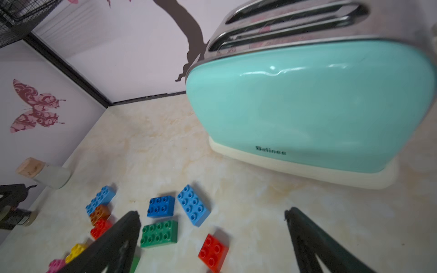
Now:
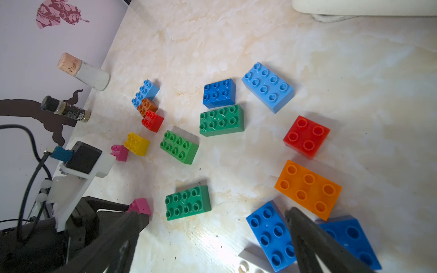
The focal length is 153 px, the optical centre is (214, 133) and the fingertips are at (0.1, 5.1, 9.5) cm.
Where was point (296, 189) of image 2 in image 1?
out of view
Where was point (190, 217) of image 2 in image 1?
out of view
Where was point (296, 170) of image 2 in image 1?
out of view
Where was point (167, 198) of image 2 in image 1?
out of view
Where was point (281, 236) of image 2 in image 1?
out of view
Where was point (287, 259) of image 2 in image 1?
out of view
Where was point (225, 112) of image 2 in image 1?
[162, 227]
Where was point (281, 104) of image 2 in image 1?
[201, 221]
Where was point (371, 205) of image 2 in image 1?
out of view
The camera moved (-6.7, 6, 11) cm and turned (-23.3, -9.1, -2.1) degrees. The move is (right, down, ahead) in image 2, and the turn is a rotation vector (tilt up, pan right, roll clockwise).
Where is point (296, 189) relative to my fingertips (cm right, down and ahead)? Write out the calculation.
In image 1: out of view, so can't triangulate
Estimated depth ≈ 15.3 cm
Right of the camera ≈ 8.3 cm
Down from the camera ≈ 5.3 cm
Offset = (right, down, depth) - fingertips = (8.3, 5.3, 15.3) - (0.1, 5.1, 9.5) = (8.2, 0.2, 5.8) cm
Between the fingers? no
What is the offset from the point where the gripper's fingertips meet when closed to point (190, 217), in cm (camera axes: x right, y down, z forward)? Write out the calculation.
In image 1: out of view, so can't triangulate
Estimated depth ≈ 22.7 cm
Right of the camera ≈ -3.5 cm
Down from the camera ≈ 11.6 cm
Offset = (right, down, depth) - fingertips = (-3.5, 11.6, 22.7) - (0.1, 5.1, 9.5) = (-3.6, 6.5, 13.2) cm
Between the fingers? no
